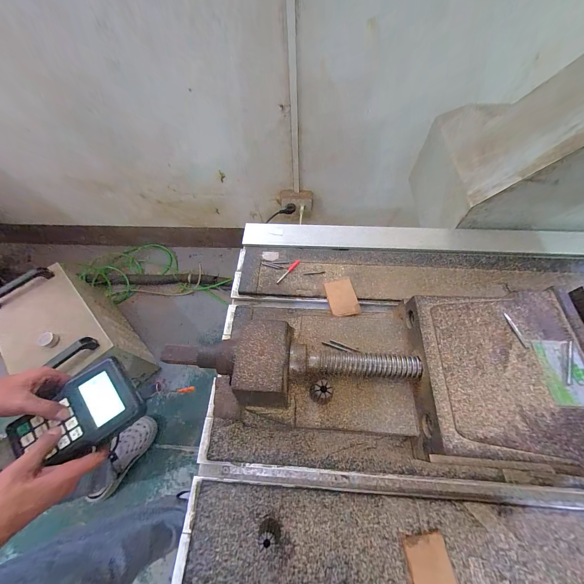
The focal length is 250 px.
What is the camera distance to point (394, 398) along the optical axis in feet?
0.75

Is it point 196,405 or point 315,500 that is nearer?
point 315,500

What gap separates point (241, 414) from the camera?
10.51 inches

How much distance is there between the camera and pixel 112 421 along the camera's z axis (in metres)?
0.36

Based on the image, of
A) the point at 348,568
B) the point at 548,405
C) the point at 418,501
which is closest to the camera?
the point at 548,405

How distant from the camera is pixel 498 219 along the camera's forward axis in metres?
0.40

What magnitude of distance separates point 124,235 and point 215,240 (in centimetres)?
48.9

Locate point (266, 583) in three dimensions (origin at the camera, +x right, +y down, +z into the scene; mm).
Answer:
(-22, 255, 219)

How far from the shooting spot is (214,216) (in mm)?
1180

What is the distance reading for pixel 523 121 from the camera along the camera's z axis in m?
0.36

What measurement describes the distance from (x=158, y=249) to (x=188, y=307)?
1.425 ft

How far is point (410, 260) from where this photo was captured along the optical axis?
0.38 meters

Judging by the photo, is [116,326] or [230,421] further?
[116,326]

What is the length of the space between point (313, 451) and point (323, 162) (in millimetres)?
1053

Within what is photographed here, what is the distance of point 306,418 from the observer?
22.3 cm

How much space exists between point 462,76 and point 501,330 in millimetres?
879

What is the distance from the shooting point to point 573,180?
0.34 metres

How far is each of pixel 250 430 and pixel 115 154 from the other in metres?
1.15

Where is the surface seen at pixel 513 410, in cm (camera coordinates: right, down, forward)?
(16.4, 8.8, 18.5)

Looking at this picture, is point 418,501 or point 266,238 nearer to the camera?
point 418,501

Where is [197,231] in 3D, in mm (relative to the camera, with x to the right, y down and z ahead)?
(-484, -312, 1282)

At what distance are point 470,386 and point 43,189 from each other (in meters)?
1.63

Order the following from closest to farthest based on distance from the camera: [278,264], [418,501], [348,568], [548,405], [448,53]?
[548,405] → [348,568] → [418,501] → [278,264] → [448,53]
